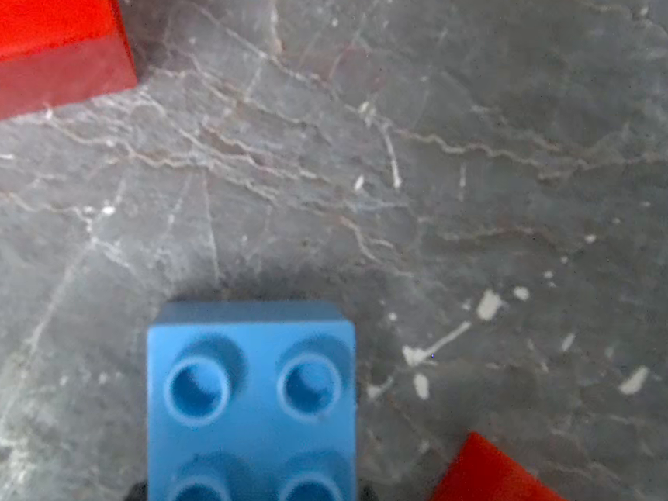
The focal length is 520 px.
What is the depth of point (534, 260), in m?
0.11
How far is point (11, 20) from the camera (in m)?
0.06
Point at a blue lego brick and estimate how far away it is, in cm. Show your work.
Pixel: (252, 488)
Edge pixels: (148, 488), (356, 487)
Apparent size = sqrt((356 - 148)**2 + (488 - 487)**2) = 208 px
Real size ~ 3.2 cm
Depth = focal length * real size / apparent size = 520 * 3.2 / 208 = 8.0 cm
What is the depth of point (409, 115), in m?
0.10
